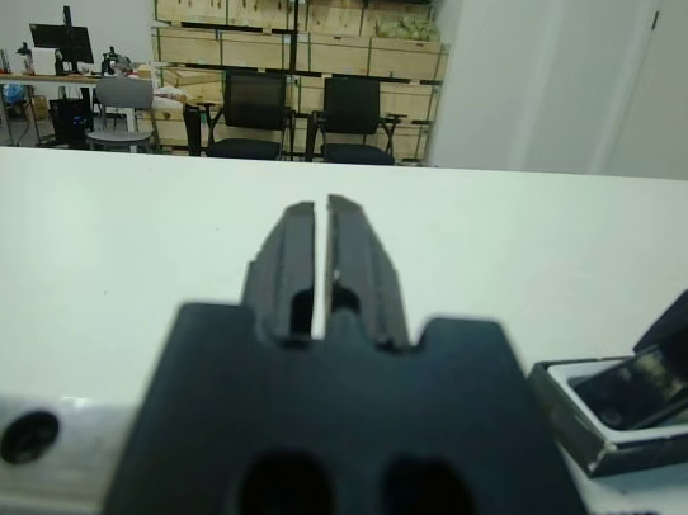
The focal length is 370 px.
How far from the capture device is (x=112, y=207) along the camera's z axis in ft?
1.349

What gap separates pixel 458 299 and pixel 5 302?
33.2 centimetres

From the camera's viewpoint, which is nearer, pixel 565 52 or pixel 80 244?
pixel 80 244

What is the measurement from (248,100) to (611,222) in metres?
2.614

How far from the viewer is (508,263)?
1.219 ft

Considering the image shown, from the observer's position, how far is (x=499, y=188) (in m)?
0.610

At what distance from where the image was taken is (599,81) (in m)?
2.785

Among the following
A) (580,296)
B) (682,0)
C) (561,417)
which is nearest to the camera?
(561,417)

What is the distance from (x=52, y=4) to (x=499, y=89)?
393.4 centimetres

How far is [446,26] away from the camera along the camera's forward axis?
9.094 feet

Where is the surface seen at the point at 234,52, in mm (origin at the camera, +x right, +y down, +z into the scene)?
(-826, -1546, 2710)

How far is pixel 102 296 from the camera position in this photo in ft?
0.867

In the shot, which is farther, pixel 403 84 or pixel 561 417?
pixel 403 84

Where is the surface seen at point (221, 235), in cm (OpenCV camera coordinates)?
(-12.4, -2.3, 37.2)

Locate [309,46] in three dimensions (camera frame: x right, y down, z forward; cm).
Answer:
(-25.9, -157.8, 271.7)

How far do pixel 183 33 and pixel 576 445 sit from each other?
3222mm

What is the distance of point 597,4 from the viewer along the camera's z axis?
8.442 feet

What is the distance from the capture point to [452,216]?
0.478m

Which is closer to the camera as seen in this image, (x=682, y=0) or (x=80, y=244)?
(x=80, y=244)

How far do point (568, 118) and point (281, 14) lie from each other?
2298mm

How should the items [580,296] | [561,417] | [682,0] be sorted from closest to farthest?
1. [561,417]
2. [580,296]
3. [682,0]

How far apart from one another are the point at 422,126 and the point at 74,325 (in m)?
3.073

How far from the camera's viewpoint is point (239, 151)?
239.9 centimetres
